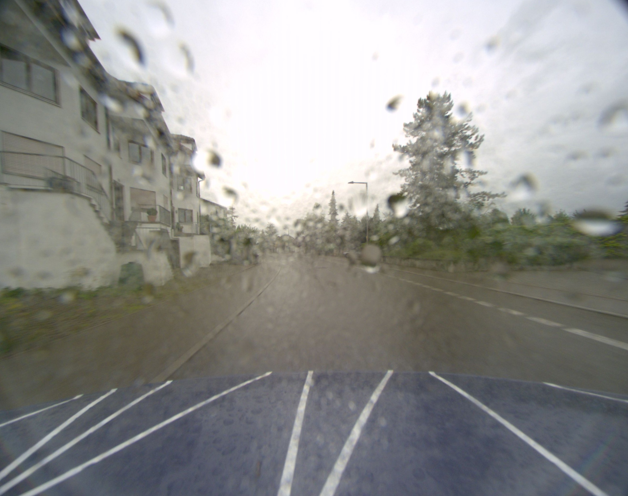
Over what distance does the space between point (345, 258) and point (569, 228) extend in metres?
21.3

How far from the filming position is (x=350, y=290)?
9340 millimetres

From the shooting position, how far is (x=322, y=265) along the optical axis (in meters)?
23.6

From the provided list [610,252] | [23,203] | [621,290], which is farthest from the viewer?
[610,252]

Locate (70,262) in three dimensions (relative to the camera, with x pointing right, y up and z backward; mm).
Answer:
(-6973, -419, -6666)

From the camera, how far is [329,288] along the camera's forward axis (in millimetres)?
9999

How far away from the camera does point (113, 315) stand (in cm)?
566

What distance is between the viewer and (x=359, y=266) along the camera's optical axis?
2038 cm

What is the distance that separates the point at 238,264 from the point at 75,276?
16.5 meters

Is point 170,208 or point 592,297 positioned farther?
point 170,208

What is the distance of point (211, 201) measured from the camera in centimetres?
3493

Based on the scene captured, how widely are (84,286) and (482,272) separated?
16.1m

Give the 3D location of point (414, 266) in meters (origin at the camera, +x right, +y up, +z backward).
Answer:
(6.65, -1.21, -15.63)

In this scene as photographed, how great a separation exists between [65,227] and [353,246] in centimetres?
3576

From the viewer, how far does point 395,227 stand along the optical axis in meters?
24.1

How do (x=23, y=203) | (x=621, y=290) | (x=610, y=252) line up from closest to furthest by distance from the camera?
(x=23, y=203) < (x=621, y=290) < (x=610, y=252)

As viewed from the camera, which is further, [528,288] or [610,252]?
[610,252]

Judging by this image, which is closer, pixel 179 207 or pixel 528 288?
pixel 528 288

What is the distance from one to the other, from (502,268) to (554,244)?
9.83 ft

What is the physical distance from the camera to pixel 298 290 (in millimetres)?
9692

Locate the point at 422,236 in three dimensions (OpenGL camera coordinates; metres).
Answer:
(10.05, 1.02, -21.82)

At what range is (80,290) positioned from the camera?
22.4 ft

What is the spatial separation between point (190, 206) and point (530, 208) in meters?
55.6
